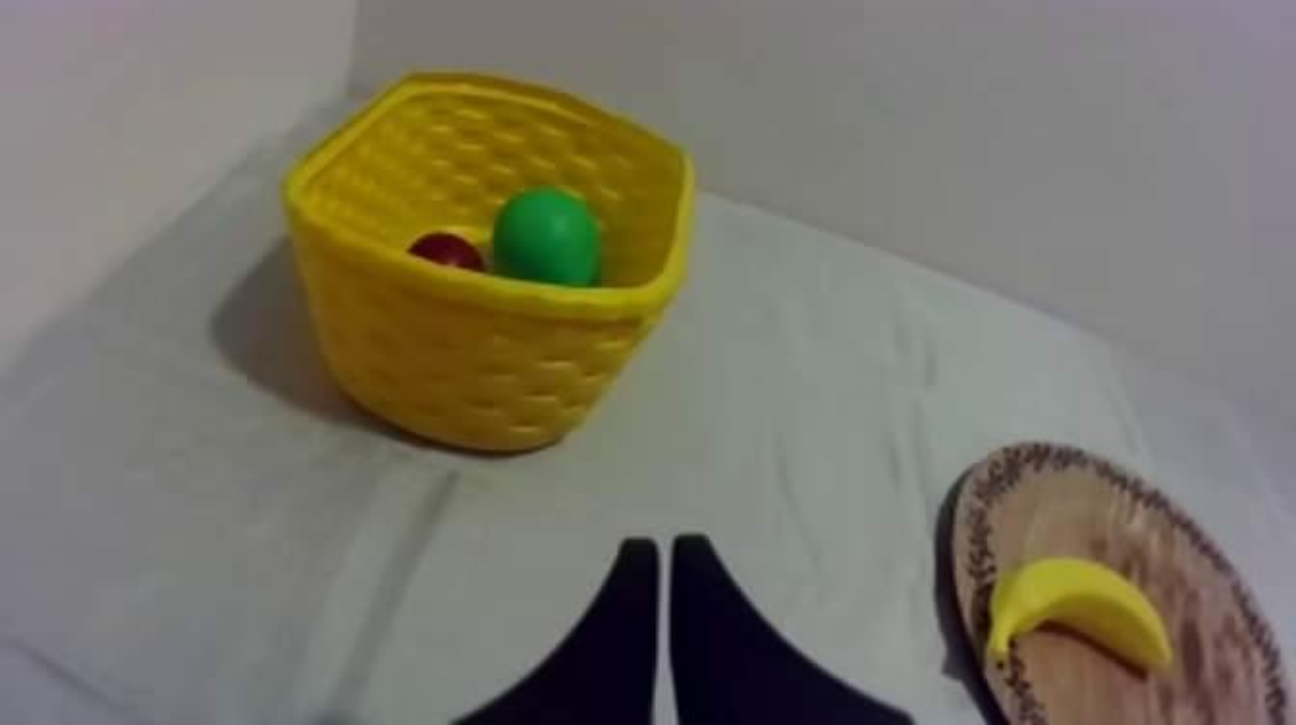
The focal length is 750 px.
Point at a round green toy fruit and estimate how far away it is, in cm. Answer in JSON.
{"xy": [546, 228], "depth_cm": 40.4}
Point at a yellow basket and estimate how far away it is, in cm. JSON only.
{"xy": [479, 355], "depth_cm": 28.6}
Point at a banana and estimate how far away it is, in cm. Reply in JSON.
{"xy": [1063, 590], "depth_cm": 32.8}
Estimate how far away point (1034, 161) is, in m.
0.596
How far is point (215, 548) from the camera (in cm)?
25.6
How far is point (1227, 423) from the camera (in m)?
0.629
